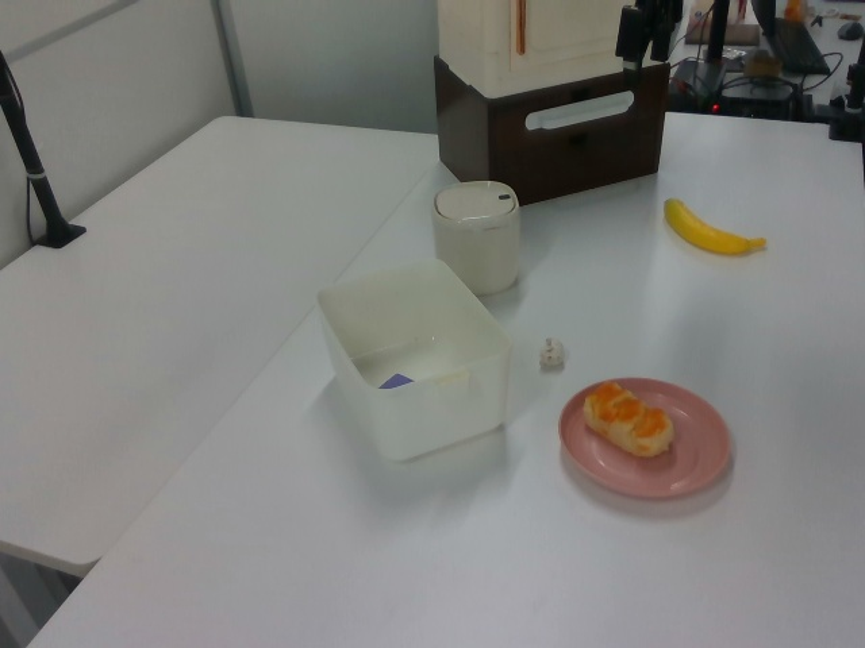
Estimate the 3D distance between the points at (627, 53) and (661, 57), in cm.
12.4
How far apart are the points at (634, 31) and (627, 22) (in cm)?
1.4
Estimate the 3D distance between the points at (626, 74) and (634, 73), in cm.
1.0
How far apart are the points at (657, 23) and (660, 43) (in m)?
0.09
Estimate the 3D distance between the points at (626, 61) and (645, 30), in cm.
4.4
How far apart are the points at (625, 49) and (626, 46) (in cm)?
0.4
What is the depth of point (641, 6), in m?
0.99
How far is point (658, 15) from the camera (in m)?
1.00
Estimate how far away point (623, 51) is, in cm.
100.4
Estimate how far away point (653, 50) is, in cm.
110.3
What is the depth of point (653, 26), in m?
1.01
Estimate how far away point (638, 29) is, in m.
0.98
